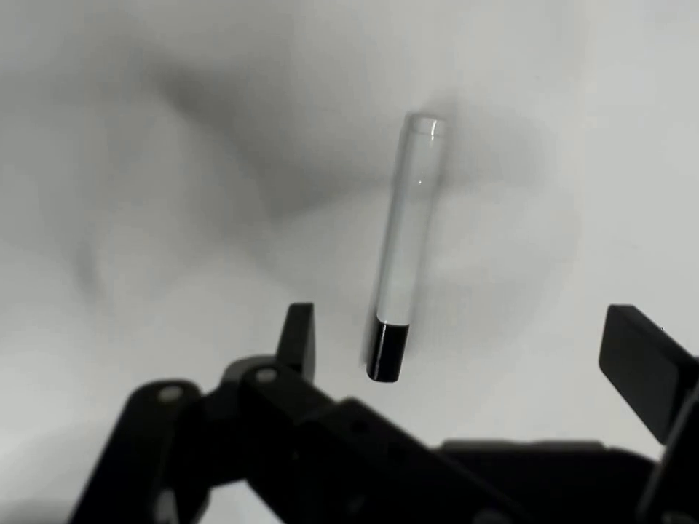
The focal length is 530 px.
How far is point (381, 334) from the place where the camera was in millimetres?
296

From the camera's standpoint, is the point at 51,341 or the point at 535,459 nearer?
the point at 535,459

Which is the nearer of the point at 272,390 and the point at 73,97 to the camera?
the point at 272,390

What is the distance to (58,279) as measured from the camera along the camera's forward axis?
274mm

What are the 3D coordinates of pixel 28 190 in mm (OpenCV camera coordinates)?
(-153, -34, 257)

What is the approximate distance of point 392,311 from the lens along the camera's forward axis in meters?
0.29

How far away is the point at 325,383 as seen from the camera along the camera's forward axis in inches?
12.42

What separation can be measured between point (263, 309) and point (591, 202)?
18.9 cm

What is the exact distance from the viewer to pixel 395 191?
277 millimetres

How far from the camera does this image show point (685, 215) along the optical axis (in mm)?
303

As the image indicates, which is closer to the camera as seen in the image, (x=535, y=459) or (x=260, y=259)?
(x=535, y=459)

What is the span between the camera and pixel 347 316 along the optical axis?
30.0 cm

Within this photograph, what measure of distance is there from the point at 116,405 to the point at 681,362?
0.919 ft

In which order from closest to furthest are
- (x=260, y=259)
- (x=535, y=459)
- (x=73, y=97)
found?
1. (x=535, y=459)
2. (x=73, y=97)
3. (x=260, y=259)

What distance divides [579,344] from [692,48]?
172 mm

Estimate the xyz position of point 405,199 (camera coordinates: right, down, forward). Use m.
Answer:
(0.029, -0.032, 0.275)

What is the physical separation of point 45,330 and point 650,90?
0.34m

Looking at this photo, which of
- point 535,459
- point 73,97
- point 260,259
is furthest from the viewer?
point 260,259

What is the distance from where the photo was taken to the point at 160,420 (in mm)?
100

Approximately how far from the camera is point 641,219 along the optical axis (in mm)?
300

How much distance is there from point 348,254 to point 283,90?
0.293 ft

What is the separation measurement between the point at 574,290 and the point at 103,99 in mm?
269

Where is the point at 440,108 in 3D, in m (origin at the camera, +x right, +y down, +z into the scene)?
(0.045, -0.076, 0.264)
